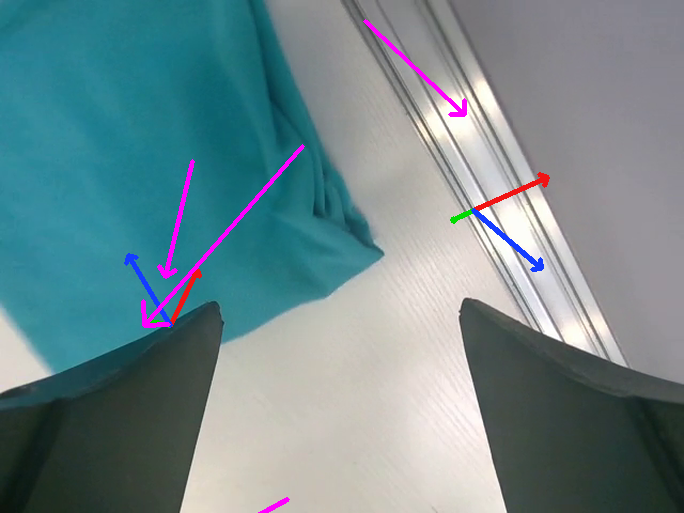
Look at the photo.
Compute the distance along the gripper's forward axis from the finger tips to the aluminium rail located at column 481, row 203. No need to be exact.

Around 114 millimetres.

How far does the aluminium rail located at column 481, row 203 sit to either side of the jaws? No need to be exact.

Right by 88 millimetres.

